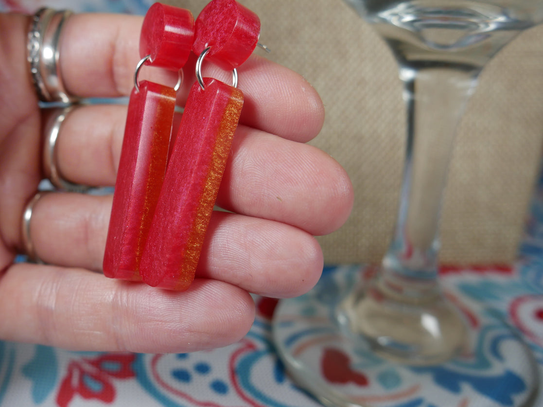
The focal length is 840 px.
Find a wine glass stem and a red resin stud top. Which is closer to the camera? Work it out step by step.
Wine glass stem: pixel (426, 173), depth ≈ 20.8 cm
Red resin stud top: pixel (226, 32), depth ≈ 17.4 cm
Compare the depths: 17.4 < 20.8
Answer: red resin stud top
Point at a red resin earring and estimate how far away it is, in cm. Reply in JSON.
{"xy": [200, 149], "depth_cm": 17.1}
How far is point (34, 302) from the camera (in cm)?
19.3
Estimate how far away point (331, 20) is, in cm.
25.6
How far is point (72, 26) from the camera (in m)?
0.210
